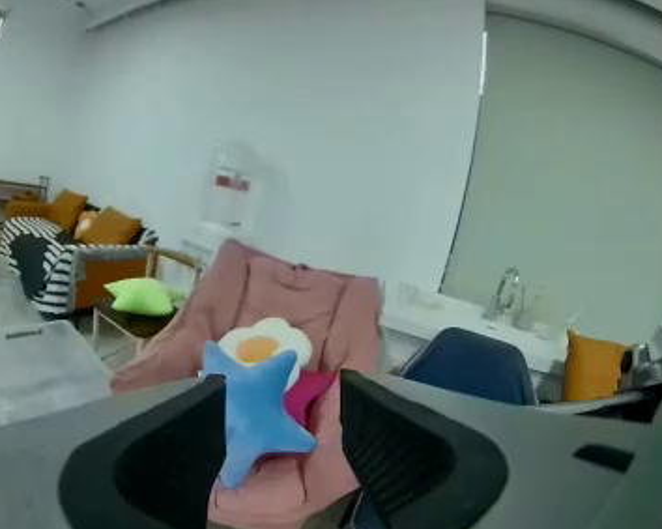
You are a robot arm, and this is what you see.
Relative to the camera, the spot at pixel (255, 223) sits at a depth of 157.3 centimeters.
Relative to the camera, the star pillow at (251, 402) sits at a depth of 58.8 centimeters.
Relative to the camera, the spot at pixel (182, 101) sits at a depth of 166.0 centimeters.
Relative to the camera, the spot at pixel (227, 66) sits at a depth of 155.1 centimeters.
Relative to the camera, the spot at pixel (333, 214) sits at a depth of 145.9 centimeters.
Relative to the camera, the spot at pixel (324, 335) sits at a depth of 101.5 centimeters.
